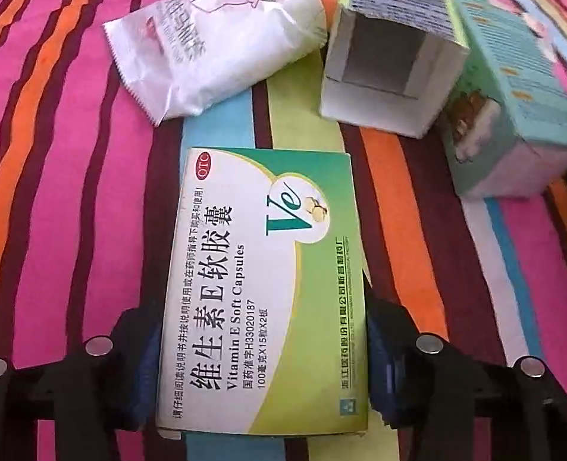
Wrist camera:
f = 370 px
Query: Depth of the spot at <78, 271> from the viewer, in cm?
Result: 11.9 cm.
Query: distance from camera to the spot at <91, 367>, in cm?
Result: 6.9 cm.
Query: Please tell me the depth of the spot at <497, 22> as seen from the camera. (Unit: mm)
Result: 124 mm.
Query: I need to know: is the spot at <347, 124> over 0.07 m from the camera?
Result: Yes.
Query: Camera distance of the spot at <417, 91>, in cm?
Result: 12.7 cm.
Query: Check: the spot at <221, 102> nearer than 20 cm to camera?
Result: Yes.
